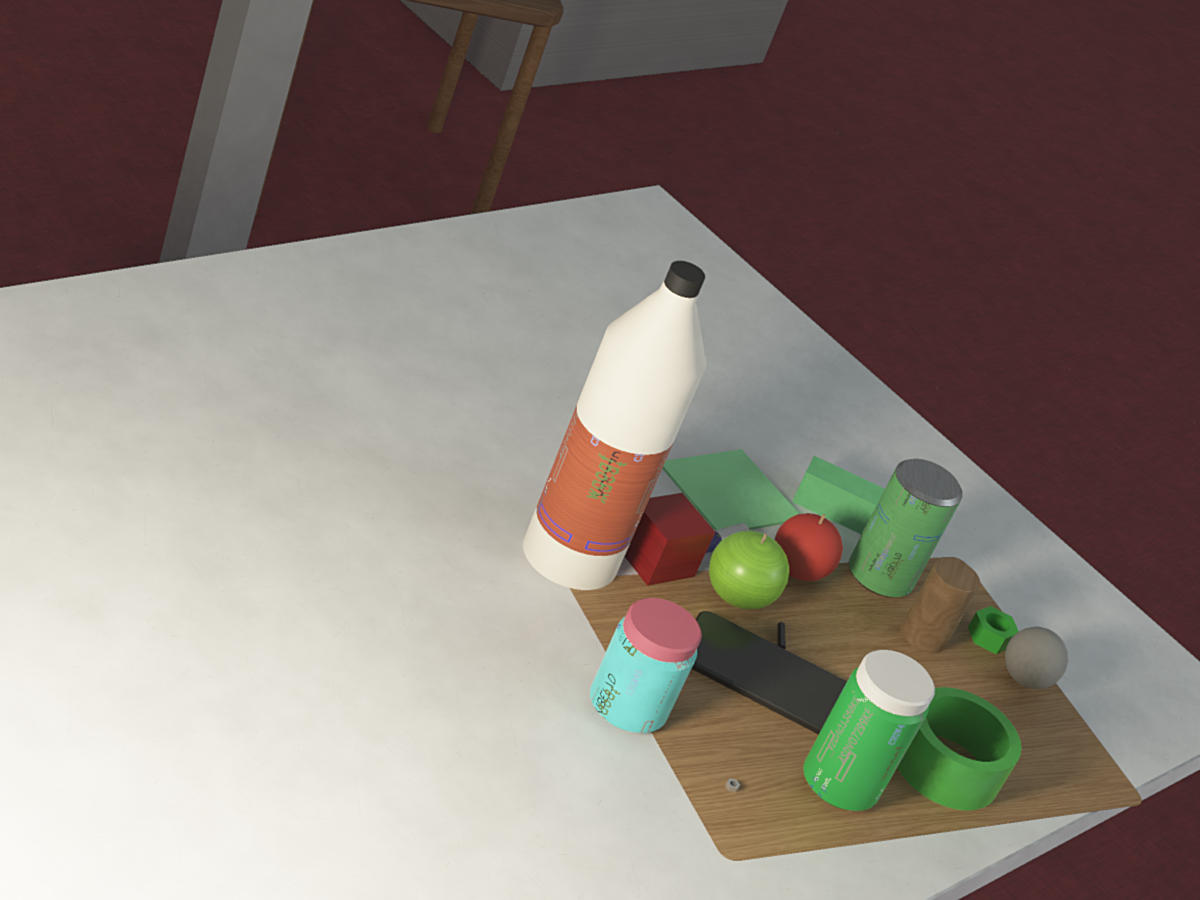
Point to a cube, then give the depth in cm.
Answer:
[669,540], 188.0 cm

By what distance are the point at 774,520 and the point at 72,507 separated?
66.5cm

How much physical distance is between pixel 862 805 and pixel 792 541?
0.960 feet

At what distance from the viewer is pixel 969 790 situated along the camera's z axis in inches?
70.60

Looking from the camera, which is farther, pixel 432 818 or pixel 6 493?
pixel 6 493

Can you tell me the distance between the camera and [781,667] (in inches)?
73.48

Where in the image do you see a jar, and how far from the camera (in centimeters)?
(869, 730), 170.4 centimeters

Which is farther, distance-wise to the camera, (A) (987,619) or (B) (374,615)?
(A) (987,619)

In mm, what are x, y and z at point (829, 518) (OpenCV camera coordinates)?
(222, 66, 2082)

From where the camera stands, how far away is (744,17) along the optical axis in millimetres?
4488

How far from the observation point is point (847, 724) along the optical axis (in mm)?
1716

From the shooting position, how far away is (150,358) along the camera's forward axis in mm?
1937

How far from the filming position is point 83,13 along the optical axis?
385.9 centimetres

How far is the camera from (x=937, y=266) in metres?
4.16

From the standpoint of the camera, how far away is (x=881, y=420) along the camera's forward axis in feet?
7.41

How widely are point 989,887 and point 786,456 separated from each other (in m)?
0.94

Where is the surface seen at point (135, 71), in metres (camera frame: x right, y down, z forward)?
(-0.812, -0.662, 3.757)

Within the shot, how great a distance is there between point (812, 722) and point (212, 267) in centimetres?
73.7

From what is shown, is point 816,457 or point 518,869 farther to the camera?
point 816,457
